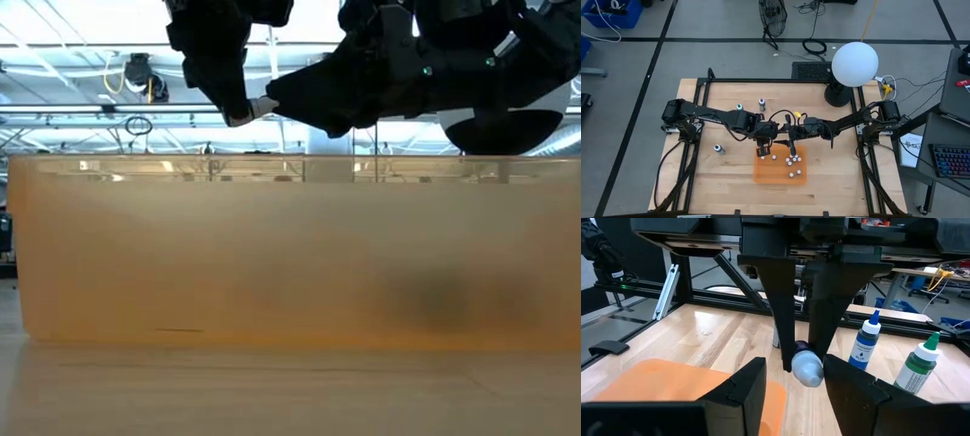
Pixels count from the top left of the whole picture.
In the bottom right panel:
Question: what's the forward distance to the blue bottle seen at (865, 344) from the fingertips along the gripper's pointing direction
Reply in plain English.
Answer: Something like 207 mm.

Question: In your own frame, how far and which ways do you need to move to touch the cap seen at (807, 369)? Reply in plain English.
Answer: It needs 6 mm to the right, 3 mm down and 3 mm back.

Question: Is the blue bottle seen at (865, 344) to the gripper's left or to its right? Reply in plain English.
Answer: Should be right.

Question: Find the gripper-frame vertical offset from the pointing axis to the green bottle seen at (919, 369). Reply in plain English.
Answer: About 97 mm down.

Question: How far should you strafe to line up with the green bottle seen at (919, 369)? Reply in plain English.
Answer: Maybe 193 mm to the right.

Question: if the hand moves 60 mm straight ahead, does it still fall short of the green bottle seen at (919, 369)
Answer: yes

